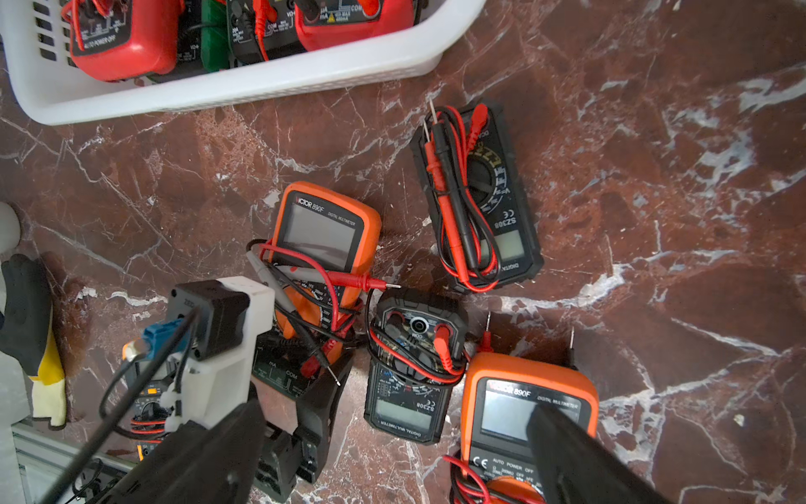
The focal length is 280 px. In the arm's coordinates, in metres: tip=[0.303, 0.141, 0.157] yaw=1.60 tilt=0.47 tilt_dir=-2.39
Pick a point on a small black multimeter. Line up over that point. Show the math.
Small black multimeter: at (404, 406)
Going straight down, the gripper lands at: (443, 315)
Error right in the image ≈ -0.030 m
Error up in the image ≈ -0.076 m
Image right, in the arm's axes = (cos(yaw), sin(yaw)) = (cos(1.60), sin(1.60)) = (-0.029, 1.000)
Image up, in the arm's axes = (-sin(yaw), cos(yaw)) = (-1.000, -0.029)
Move = error right × image right + error up × image up = -0.030 × (-0.029, 1.000) + (-0.076) × (-1.000, -0.029) = (0.077, -0.028) m
New position = tip + move = (0.303, 0.141) + (0.077, -0.028) = (0.380, 0.113) m
Distance to move = √(0.077² + (-0.028)²) = 0.082 m
Lined up before moving (within 0.02 m)? 0.082 ≥ 0.02, so no
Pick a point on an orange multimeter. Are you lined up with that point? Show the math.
Orange multimeter: at (510, 384)
Going straight down, the gripper lands at: (443, 315)
Error right in the image ≈ 0.045 m
Error up in the image ≈ -0.040 m
Image right, in the arm's axes = (cos(yaw), sin(yaw)) = (cos(1.60), sin(1.60)) = (-0.029, 1.000)
Image up, in the arm's axes = (-sin(yaw), cos(yaw)) = (-1.000, -0.029)
Move = error right × image right + error up × image up = 0.045 × (-0.029, 1.000) + (-0.040) × (-1.000, -0.029) = (0.039, 0.046) m
New position = tip + move = (0.303, 0.141) + (0.039, 0.046) = (0.342, 0.187) m
Distance to move = √(0.039² + 0.046²) = 0.060 m
Lined up (within 0.02 m)? 0.060 ≥ 0.02, so no
